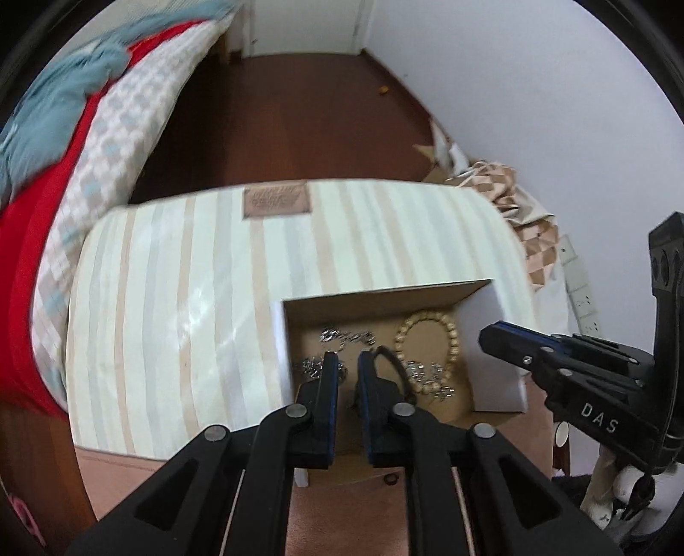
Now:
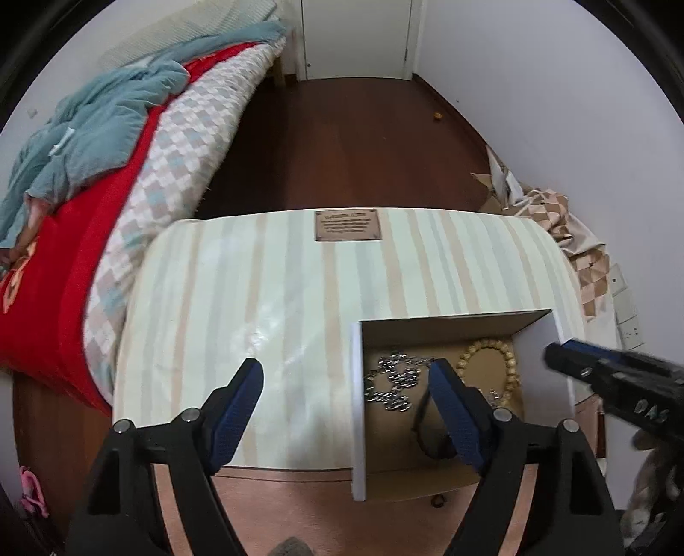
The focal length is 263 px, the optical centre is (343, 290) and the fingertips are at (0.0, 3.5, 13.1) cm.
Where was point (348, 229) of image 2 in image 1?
[277, 205]
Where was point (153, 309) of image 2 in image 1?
[92, 305]
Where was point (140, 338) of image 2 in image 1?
[82, 337]
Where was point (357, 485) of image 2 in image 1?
[298, 471]
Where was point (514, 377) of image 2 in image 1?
[456, 349]
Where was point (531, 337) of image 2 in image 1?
[472, 308]
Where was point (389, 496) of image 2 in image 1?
[334, 480]
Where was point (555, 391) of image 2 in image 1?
[501, 366]
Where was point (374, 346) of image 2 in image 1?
[306, 324]
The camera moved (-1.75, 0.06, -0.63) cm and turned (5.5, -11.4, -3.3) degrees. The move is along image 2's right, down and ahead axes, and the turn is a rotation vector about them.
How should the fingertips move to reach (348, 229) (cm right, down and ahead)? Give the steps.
Same point in image 1: (277, 205)
Lens distortion: too large to triangulate
Depth by eye ~ 29.4 cm
Right of the camera ~ 0.5 cm
Down from the camera ~ -7.0 cm
From the fingertips = (right, down, depth) - fingertips = (0.5, -7.0, 29.4) - (0.0, 3.5, 13.1) = (0.5, -10.5, 16.3) cm
If I closed now, would that point be between the fingertips? no
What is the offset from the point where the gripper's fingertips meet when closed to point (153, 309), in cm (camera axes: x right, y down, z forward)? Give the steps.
Same point in image 1: (92, 305)
Lens distortion: too large to triangulate
Depth by eye ~ 24.6 cm
Right of the camera ~ -22.2 cm
Down from the camera ~ 2.1 cm
From the fingertips = (right, down, depth) - fingertips = (-22.2, 2.1, 24.6) - (0.0, 3.5, 13.1) = (-22.2, -1.4, 11.5) cm
If I closed now, would that point be between the fingertips? no
